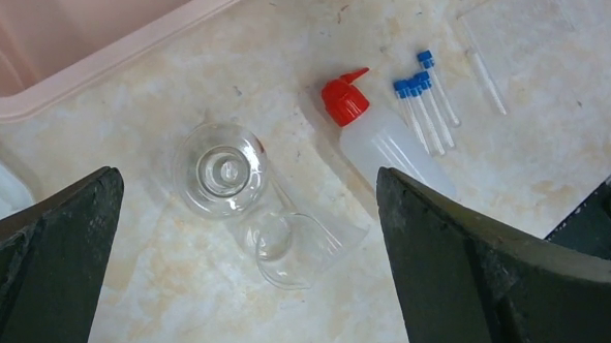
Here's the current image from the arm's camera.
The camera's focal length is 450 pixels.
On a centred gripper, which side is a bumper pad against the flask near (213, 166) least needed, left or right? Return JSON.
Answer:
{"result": "right"}
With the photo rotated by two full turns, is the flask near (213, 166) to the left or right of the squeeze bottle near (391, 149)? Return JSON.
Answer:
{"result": "left"}
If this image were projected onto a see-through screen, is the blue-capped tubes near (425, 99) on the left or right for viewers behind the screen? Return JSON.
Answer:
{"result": "left"}
